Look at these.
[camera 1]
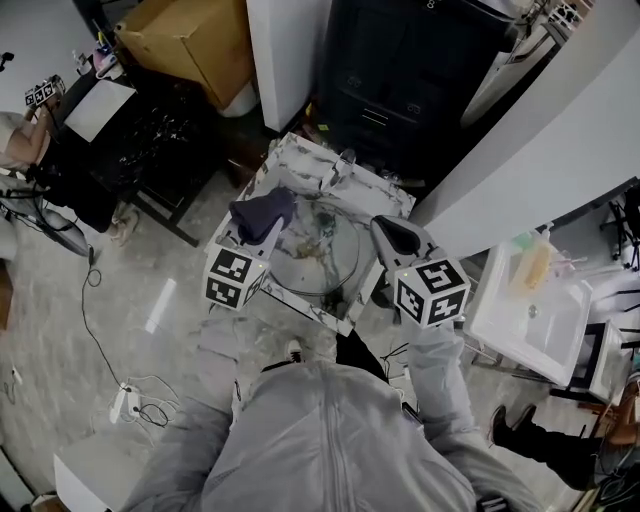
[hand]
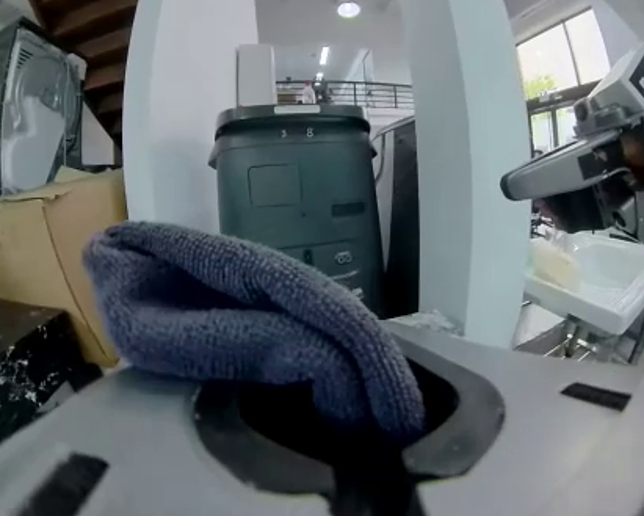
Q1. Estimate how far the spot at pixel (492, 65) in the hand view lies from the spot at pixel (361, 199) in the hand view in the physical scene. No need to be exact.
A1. about 53 cm

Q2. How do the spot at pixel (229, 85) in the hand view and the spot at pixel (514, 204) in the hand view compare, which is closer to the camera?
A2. the spot at pixel (514, 204) in the hand view

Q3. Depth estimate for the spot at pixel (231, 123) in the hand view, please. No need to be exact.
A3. about 57 cm

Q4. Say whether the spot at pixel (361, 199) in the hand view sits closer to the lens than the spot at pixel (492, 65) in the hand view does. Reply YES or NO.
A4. NO

